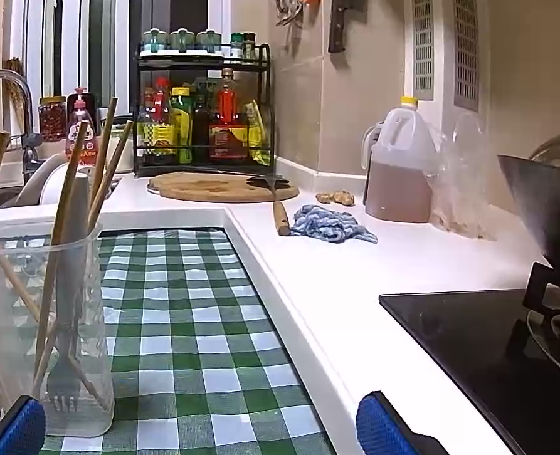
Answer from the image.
Is pixel 463,217 farther from the camera than pixel 207,388? Answer yes or no.
Answer: Yes.
Tell me how far into the scene pixel 475,167 sits, measured from the camera. Report lengths in metres.
Answer: 0.660 m.
I'd like the distance from the camera to pixel 12,32. Report lengths in metres.
Answer: 0.987 m.
Please report the distance between the lens and pixel 228,94. Report lengths in metres.
Answer: 1.049 m.
